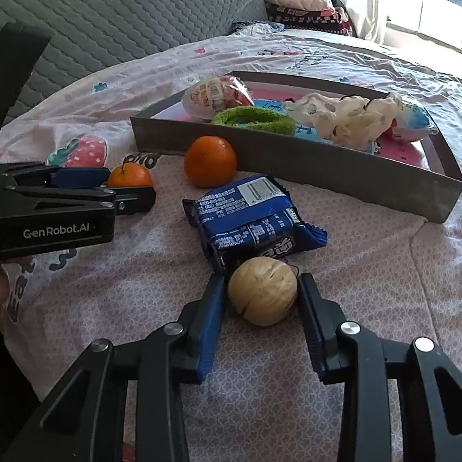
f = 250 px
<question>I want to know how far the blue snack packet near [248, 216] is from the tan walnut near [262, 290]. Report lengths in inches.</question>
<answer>1.7 inches or so.</answer>
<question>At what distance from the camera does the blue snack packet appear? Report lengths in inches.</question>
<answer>5.3 inches.</answer>
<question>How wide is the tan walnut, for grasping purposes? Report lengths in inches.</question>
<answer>The tan walnut: about 1.2 inches.</answer>
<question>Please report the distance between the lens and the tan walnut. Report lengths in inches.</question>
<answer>Close to 4.1 inches.</answer>
